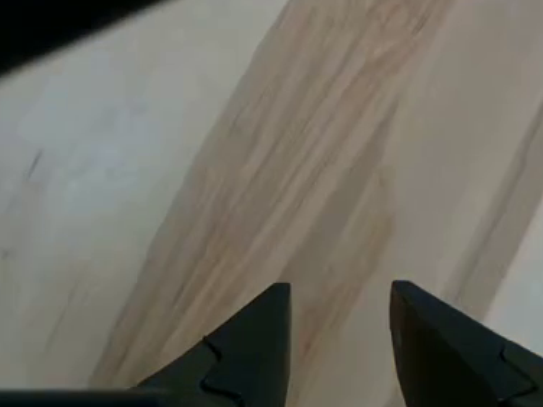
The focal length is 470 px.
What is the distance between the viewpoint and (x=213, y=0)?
149 mm

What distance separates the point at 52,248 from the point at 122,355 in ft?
0.117

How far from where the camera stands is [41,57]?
140mm

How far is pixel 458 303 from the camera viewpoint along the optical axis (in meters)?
0.150

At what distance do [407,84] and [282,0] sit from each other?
0.049m

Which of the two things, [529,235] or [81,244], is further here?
[529,235]

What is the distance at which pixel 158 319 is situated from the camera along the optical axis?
13.6cm

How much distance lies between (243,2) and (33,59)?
0.210 feet

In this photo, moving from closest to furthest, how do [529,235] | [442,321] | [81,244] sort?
1. [442,321]
2. [81,244]
3. [529,235]

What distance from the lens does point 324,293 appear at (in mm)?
144

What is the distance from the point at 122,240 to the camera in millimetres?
137

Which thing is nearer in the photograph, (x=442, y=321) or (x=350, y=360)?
(x=442, y=321)

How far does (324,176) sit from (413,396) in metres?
0.077

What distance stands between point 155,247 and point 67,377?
0.140 ft

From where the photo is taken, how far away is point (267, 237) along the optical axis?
14.3 cm

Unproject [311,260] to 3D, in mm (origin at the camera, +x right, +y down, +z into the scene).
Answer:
(12, 18, 144)

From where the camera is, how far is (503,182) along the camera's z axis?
0.157 meters

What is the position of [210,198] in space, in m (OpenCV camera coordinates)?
(-0.018, -0.001, 0.142)

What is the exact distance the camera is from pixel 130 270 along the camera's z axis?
136 mm

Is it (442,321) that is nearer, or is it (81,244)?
(442,321)

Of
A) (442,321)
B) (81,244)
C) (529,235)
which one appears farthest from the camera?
(529,235)

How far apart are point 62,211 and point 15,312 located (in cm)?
3.0

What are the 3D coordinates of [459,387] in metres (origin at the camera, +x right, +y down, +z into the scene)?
(0.028, 0.028, 0.067)
